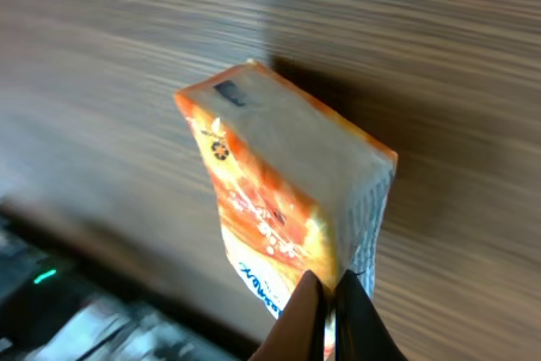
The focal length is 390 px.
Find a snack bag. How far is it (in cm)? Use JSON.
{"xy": [300, 169], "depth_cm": 7.8}
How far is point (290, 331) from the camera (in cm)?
6.3
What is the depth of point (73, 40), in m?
0.145
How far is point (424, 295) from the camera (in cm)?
14.9
